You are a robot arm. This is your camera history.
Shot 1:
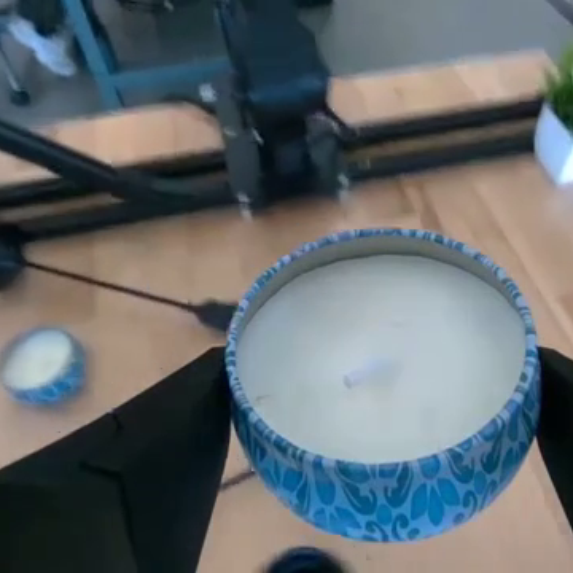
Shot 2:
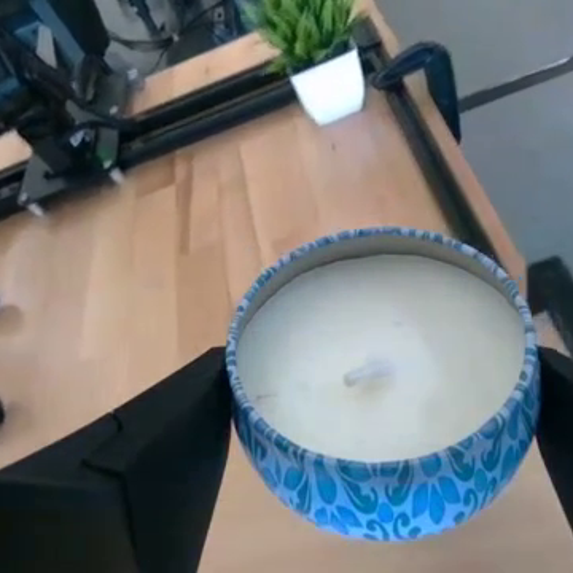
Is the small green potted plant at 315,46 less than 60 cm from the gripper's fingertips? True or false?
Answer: true
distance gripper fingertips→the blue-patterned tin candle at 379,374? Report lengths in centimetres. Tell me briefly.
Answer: It measures 1.2 cm.
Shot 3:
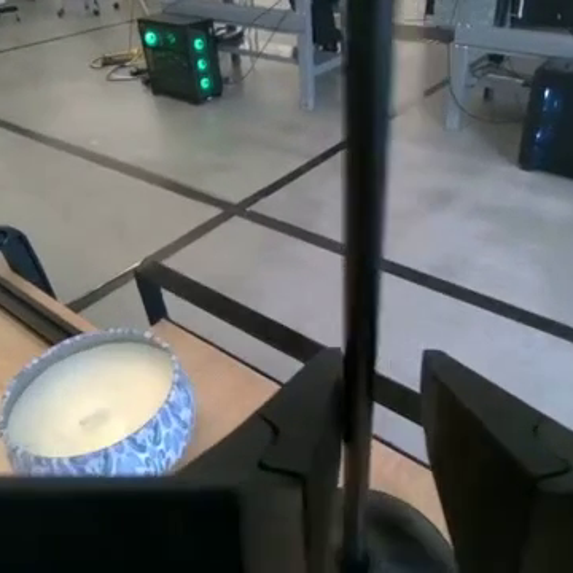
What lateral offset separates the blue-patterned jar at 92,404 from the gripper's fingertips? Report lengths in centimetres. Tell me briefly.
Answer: Best guess: 9.4 cm to the left.
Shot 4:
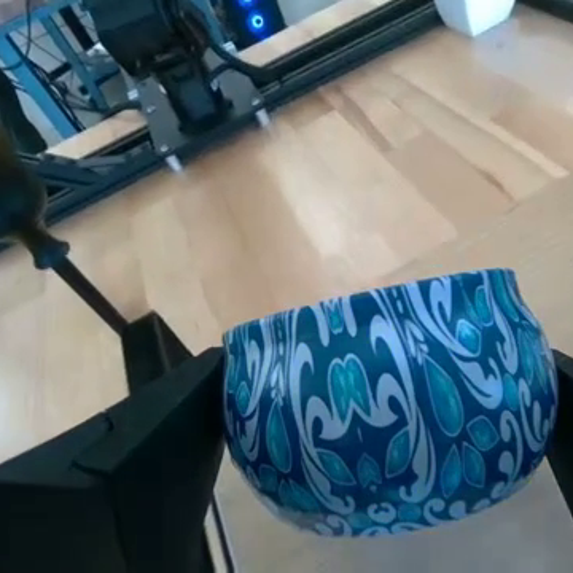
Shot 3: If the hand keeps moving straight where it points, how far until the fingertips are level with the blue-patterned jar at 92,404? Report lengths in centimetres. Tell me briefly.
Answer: 5.3 cm.
